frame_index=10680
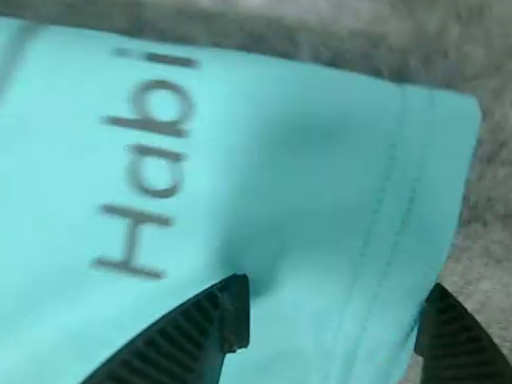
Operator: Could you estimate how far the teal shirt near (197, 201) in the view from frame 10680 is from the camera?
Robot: 0.13 m
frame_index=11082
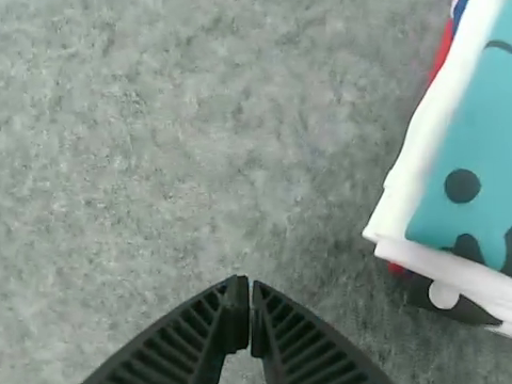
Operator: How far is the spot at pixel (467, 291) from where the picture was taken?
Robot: 0.14 m
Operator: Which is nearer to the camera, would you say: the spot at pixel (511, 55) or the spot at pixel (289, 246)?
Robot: The spot at pixel (511, 55)
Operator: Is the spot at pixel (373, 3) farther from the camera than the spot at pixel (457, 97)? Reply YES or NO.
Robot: YES
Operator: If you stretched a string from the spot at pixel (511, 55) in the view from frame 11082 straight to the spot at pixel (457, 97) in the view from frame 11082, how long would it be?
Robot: 0.02 m
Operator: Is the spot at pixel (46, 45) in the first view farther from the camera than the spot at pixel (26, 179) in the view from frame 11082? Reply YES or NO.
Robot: NO
